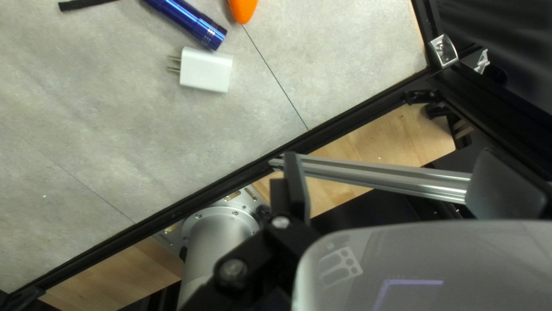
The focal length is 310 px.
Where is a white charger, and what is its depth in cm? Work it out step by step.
Location: (206, 70)
Endpoints: (179, 65), (230, 75)
Size in pixels = √((230 - 179)² + (75 - 65)²) = 52 px
True size ≈ 5.3 cm
Distance = focal length · true size / size in pixels = 310 · 5.3 / 52 = 31.6 cm
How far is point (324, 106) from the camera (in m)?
0.388
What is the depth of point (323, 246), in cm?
7.9
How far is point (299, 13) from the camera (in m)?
0.324
